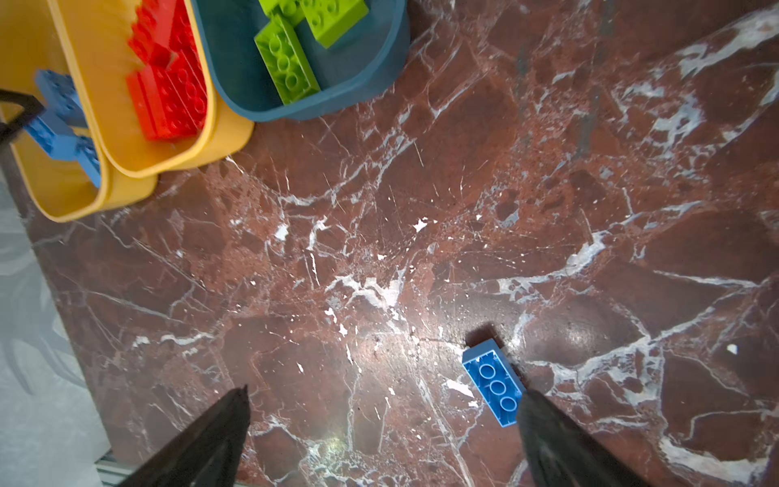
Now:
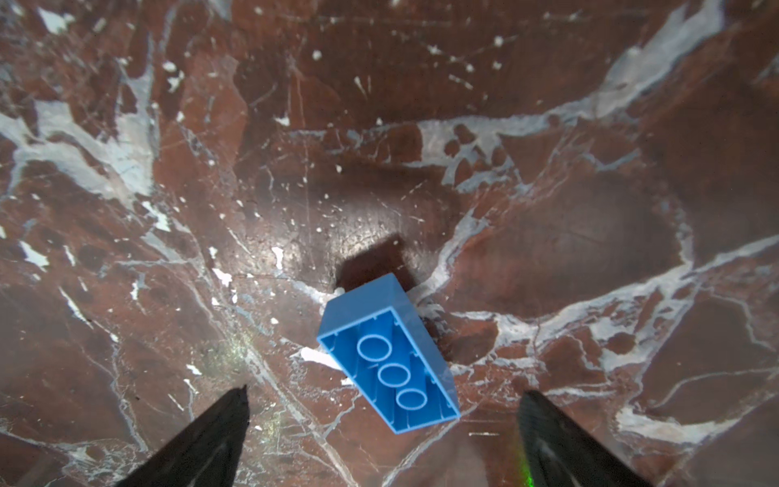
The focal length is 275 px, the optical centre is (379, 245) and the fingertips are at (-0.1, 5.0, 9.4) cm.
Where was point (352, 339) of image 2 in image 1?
[476, 366]
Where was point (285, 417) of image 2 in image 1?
[435, 429]
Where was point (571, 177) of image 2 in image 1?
[566, 296]
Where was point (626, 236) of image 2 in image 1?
[605, 322]
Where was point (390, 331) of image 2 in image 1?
[494, 363]
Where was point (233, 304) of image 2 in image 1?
[418, 354]
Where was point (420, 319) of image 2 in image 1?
[509, 364]
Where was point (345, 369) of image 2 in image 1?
[473, 385]
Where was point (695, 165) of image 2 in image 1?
[622, 291]
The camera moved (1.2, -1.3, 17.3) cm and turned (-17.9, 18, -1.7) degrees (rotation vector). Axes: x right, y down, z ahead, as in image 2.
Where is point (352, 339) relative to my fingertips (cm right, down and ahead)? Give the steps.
Match in image 1: (476, 366)
Lens distortion: small, but non-square pixels can throw off triangulation
Estimated depth ~ 11.1 cm
Right of the camera ~ -1.1 cm
Down from the camera ~ 3.6 cm
Offset = (right, down, depth) - fingertips = (-1.1, 3.6, 11.1) - (-0.1, 5.0, 9.4) = (-1.0, -1.4, 1.7) cm
Between the fingers? no
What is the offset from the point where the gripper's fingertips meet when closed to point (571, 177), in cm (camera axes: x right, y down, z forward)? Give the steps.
Match in image 1: (566, 296)
Lens distortion: small
With the camera's turn undone = (566, 296) rotated by (17.9, -18, 1.7) degrees = (457, 211)
Shift in x = 457 - 571 = -114 px
Pixels from centre = 457 - 379 = 78 px
Depth = (focal length * move right - pixels from centre * move ahead) / shift = (275 * 1.2 - 78 * 17.3) / (-114) = (330 - 1349.4) / (-114) = -1019.4 / (-114) = 8.9 cm
Right of the camera = (x - centre x) * depth / focal length = (571 - 379) * 8.9 / 275 = 6.2 cm
Down from the camera = (y - centre y) * depth / focal length = (177 - 245) * 8.9 / 275 = -2.2 cm
Offset = (right, down, depth) - fingertips = (6.2, -2.2, 8.9) - (-0.1, 5.0, 9.4) = (6.3, -7.2, -0.5) cm
Between the fingers? no
